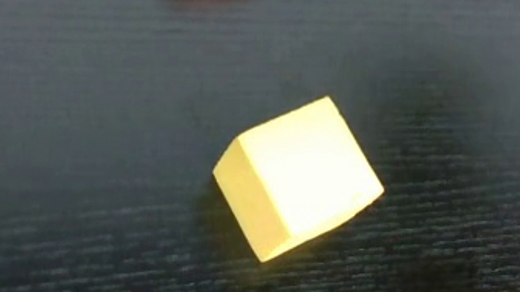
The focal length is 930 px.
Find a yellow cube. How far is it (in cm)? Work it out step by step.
Pixel: (293, 176)
Endpoints: (233, 209), (356, 145)
Size in the image = √((356 - 233)² + (209 - 145)²) = 139 px
Physical size ≈ 4.8 cm
Depth = focal length × physical size / size in the image = 930 × 4.8 / 139 = 32.1 cm
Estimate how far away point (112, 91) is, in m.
0.330
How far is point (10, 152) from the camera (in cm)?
31.2
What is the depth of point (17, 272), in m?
0.297
